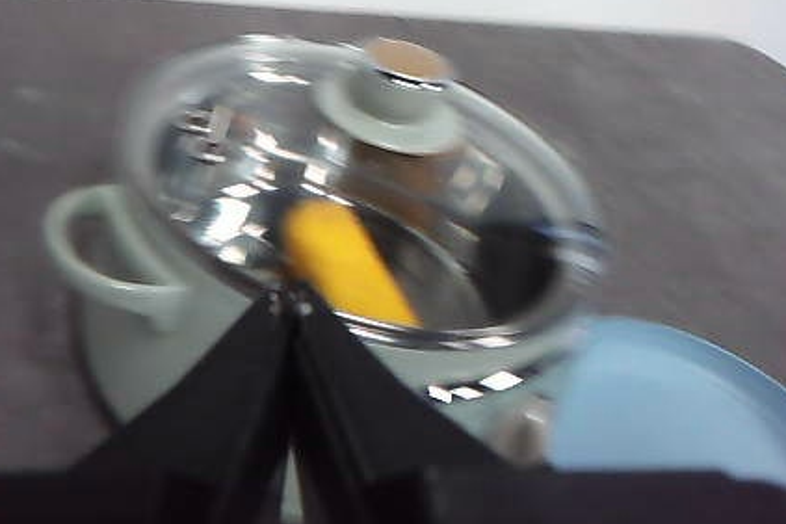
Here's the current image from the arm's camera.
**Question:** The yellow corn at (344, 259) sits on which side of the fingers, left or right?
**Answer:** right

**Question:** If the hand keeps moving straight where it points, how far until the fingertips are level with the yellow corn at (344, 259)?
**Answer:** 10.7 inches

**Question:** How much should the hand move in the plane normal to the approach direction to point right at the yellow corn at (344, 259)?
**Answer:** right 1.1 inches, down 5.5 inches

